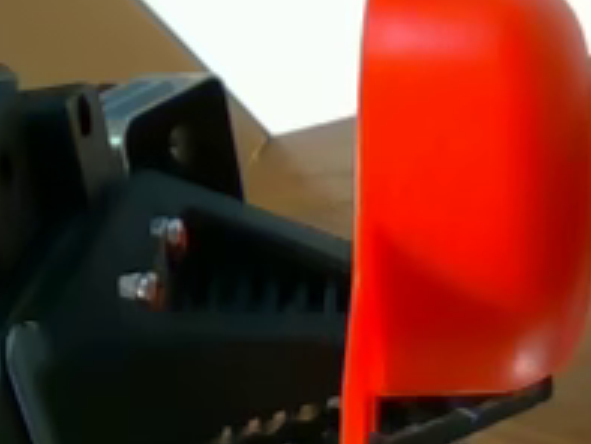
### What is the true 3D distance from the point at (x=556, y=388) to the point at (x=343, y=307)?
31.6 cm

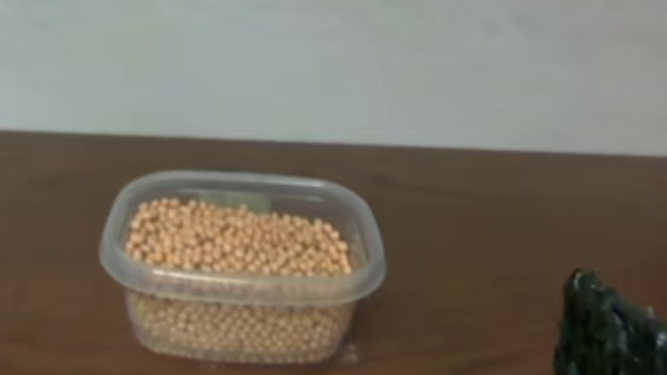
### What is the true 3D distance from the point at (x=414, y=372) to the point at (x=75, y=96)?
41.3 cm

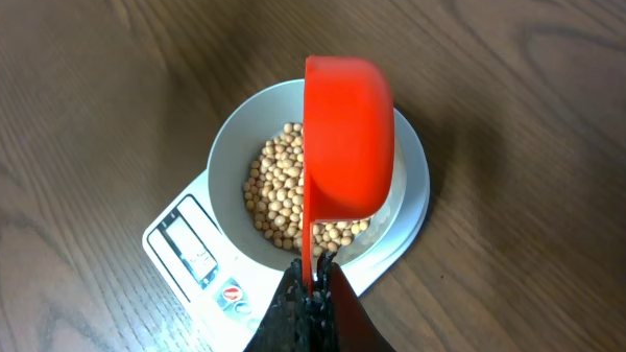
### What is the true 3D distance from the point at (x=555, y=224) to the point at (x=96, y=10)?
48.9 cm

